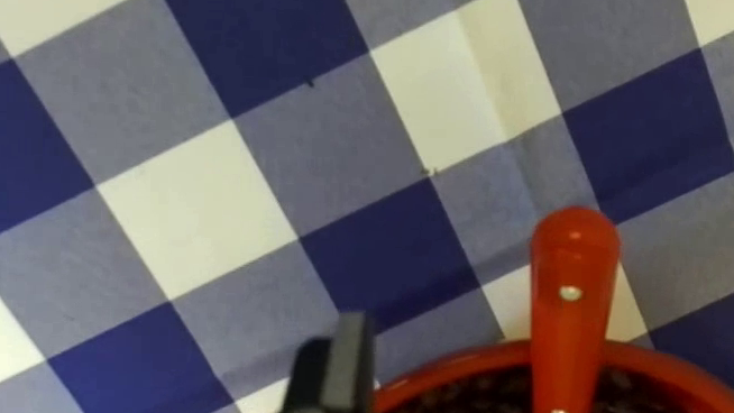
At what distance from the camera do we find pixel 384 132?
248mm

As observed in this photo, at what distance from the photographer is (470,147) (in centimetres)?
25.0

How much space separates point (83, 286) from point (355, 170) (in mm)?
91

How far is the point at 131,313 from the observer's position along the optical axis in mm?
261

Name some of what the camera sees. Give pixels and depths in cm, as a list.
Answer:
- spoon [572, 300]: 20.8 cm

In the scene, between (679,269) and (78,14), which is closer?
(78,14)

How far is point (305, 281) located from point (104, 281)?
0.201 ft

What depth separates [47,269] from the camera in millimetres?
256

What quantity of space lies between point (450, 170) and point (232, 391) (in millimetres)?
102

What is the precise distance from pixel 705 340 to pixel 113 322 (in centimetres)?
19.6

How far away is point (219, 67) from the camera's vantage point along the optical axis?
0.787ft

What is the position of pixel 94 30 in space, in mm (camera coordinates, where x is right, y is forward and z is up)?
(-75, 235, 48)

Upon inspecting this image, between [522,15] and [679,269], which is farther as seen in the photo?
[679,269]

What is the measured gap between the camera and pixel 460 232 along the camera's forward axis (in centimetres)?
25.8

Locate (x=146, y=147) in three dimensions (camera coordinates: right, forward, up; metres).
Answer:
(-0.064, 0.246, 0.017)

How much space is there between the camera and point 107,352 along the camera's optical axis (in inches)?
10.43

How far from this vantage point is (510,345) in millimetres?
231

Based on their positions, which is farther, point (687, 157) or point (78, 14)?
point (687, 157)
